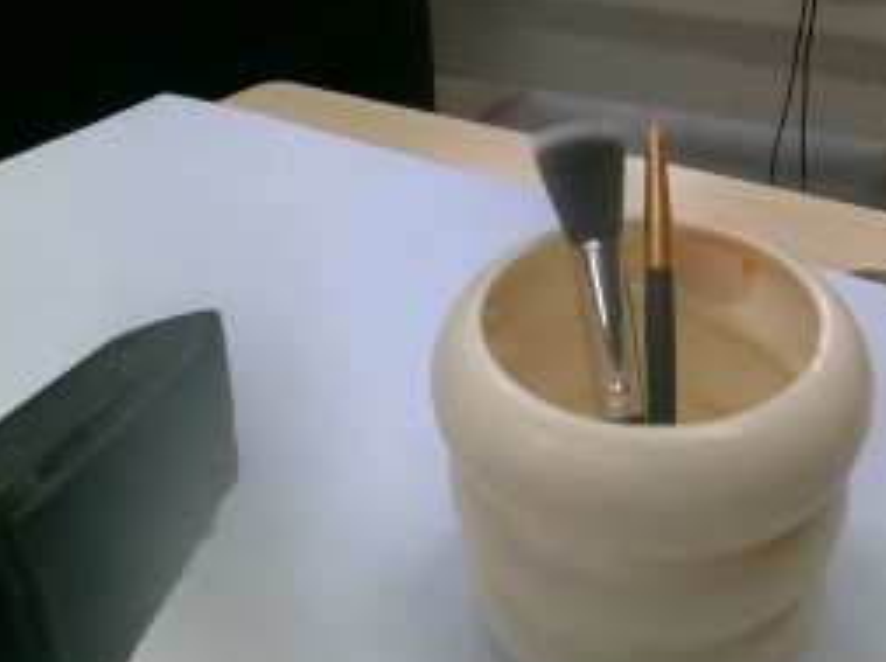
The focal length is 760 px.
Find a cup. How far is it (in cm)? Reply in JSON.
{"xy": [649, 530], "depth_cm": 14.6}
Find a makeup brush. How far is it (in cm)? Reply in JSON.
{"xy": [576, 148], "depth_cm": 19.0}
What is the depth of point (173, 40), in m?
0.976
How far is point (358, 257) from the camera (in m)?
0.388
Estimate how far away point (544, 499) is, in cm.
15.4
